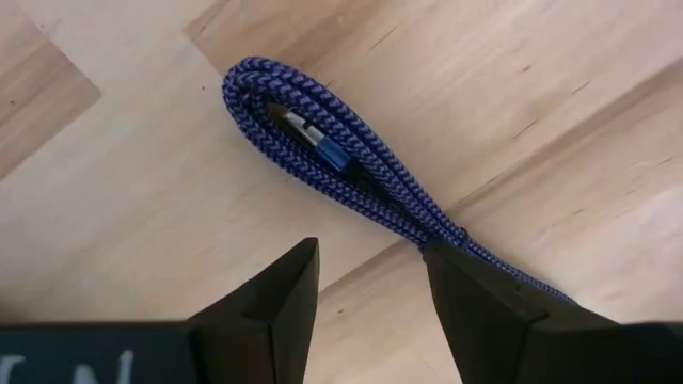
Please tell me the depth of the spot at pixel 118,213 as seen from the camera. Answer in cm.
10.2
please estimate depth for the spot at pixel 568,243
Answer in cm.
13.0
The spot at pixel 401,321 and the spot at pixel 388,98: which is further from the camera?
spot at pixel 401,321
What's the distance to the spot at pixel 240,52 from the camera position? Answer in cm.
9.0
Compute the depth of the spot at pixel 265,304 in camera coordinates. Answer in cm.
6.4
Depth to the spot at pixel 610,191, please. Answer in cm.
12.4
